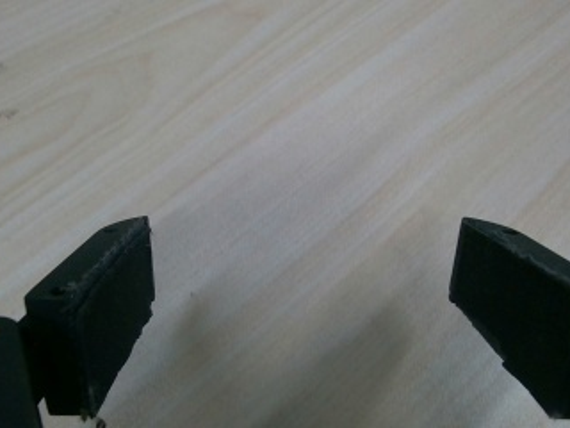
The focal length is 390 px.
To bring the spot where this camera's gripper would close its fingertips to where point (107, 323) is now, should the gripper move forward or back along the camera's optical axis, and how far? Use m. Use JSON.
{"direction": "back", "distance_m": 0.042}

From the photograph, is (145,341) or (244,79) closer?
(145,341)

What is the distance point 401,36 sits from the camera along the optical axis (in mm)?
169

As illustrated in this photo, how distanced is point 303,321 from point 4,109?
0.469 ft

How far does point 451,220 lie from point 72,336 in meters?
0.12

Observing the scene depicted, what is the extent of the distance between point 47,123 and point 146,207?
58mm

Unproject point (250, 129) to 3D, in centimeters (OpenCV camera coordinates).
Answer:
(-1.3, -3.2, 14.7)

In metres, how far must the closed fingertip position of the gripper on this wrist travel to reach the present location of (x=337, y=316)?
0.03

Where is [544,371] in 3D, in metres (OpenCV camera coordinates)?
(0.047, 0.029, 0.072)

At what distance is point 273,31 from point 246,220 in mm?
91

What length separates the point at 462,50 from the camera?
166 mm

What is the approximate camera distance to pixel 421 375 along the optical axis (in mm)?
113

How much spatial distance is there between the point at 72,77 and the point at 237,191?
0.293 feet

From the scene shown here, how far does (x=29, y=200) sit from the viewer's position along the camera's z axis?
13.3 cm

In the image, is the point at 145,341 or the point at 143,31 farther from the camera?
the point at 143,31

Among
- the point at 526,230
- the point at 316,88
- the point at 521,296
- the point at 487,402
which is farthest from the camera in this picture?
the point at 316,88

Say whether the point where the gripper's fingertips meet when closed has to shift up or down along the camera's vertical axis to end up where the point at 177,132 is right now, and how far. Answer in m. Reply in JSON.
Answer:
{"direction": "up", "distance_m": 0.038}

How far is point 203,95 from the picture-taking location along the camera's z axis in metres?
0.15

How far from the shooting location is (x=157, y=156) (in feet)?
0.46

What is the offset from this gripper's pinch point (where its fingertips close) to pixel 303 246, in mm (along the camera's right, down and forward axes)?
(1, 3, 14)

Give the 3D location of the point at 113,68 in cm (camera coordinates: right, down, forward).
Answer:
(-7.2, -6.1, 15.8)

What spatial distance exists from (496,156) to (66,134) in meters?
0.16

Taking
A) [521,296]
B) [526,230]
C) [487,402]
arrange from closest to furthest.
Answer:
1. [521,296]
2. [487,402]
3. [526,230]

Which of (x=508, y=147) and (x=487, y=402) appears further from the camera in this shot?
(x=508, y=147)

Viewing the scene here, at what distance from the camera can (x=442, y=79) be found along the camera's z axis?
0.16 meters

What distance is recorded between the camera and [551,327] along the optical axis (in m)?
0.07

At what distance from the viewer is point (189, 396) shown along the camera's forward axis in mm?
109
